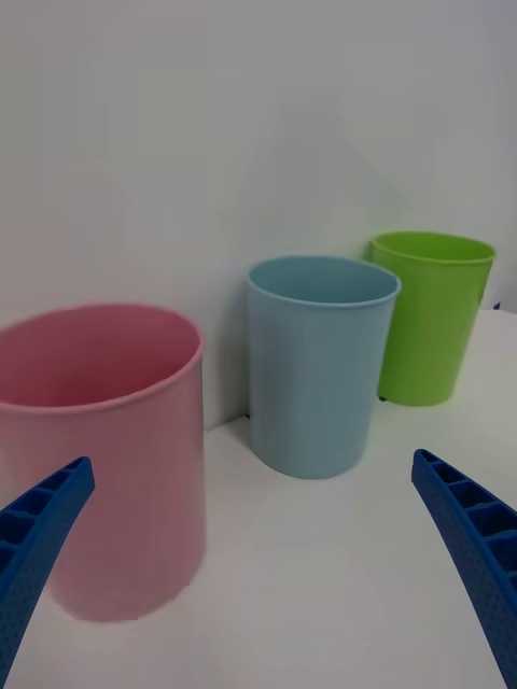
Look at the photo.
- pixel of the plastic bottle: No plastic bottle in view
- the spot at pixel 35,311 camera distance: 385 mm
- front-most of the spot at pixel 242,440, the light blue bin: The light blue bin
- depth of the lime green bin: 555 mm
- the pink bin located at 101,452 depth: 263 mm
